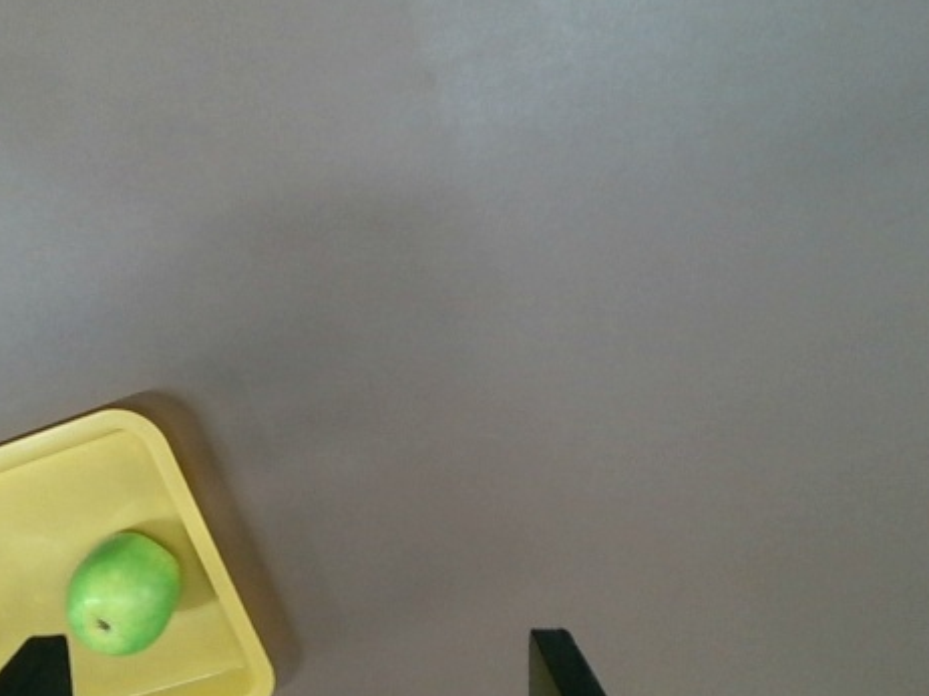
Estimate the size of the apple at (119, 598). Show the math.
Physical size ≈ 8.4 cm
Endpoints: (94, 650), (150, 538)
Size in pixels = √((150 - 94)² + (650 - 538)²) = 125 px
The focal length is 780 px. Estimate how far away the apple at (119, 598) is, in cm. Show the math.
Depth = focal length · physical size / size in pixels = 780 · 8.4 / 125 = 52.4 cm
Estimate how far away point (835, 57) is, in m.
0.467
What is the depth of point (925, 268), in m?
0.498
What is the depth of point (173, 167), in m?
0.515
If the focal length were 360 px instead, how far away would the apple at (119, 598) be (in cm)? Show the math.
Depth = focal length · physical size / size in pixels = 360 · 8.4 / 125 = 24.2 cm
